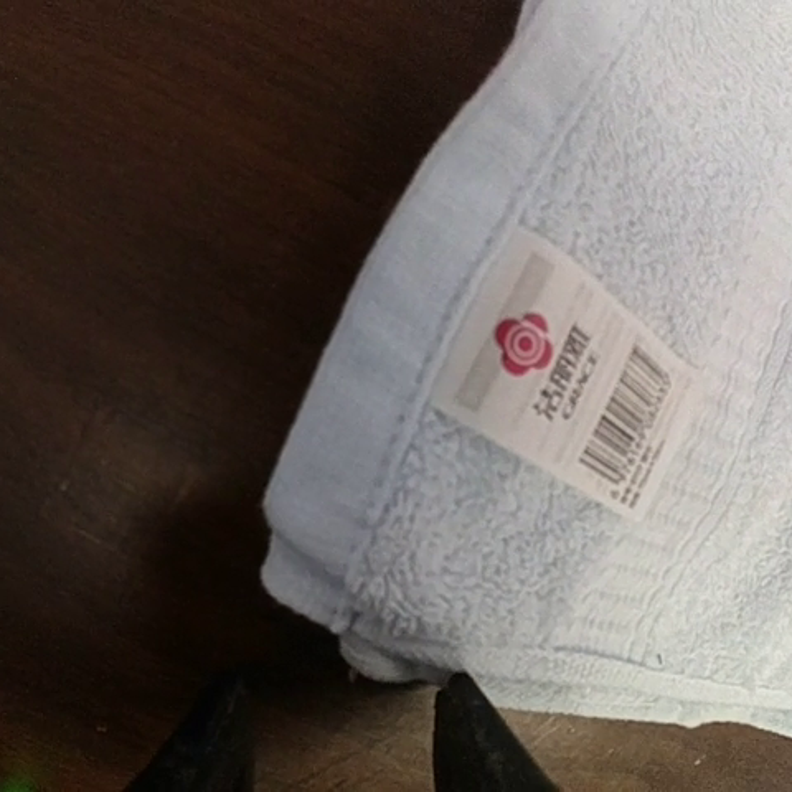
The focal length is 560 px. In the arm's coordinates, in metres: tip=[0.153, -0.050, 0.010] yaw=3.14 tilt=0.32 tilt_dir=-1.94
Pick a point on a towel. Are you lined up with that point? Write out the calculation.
Towel: at (655, 147)
Going straight down, the gripper lands at: (339, 685)
Offset right in the image ~ 0.054 m
Offset up in the image ~ 0.101 m
Image right, in the arm's axes = (cos(yaw), sin(yaw)) = (cos(3.14), sin(3.14)) = (-1.000, 0.002)
Image up, in the arm's axes = (-sin(yaw), cos(yaw)) = (-0.002, -1.000)
Move = offset right * image right + offset up * image up = 0.054 * (-1.000, 0.002) + 0.101 * (-0.002, -1.000) = (-0.054, -0.101) m
New position = tip + move = (0.153, -0.050) + (-0.054, -0.101) = (0.099, -0.151) m
Distance to move = sqrt((-0.054)**2 + (-0.101)**2) = 0.115 m
Lined up (within 0.02 m)? 0.115 >= 0.02, so no
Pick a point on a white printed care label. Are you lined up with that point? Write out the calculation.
White printed care label: at (551, 372)
Going straight down, the gripper lands at: (339, 685)
Offset right in the image ~ 0.032 m
Offset up in the image ~ 0.060 m
Image right, in the arm's axes = (cos(yaw), sin(yaw)) = (cos(3.14), sin(3.14)) = (-1.000, 0.002)
Image up, in the arm's axes = (-sin(yaw), cos(yaw)) = (-0.002, -1.000)
Move = offset right * image right + offset up * image up = 0.032 * (-1.000, 0.002) + 0.060 * (-0.002, -1.000) = (-0.032, -0.060) m
New position = tip + move = (0.153, -0.050) + (-0.032, -0.060) = (0.121, -0.110) m
Distance to move = sqrt((-0.032)**2 + (-0.060)**2) = 0.068 m
Lined up (within 0.02 m)? 0.068 >= 0.02, so no
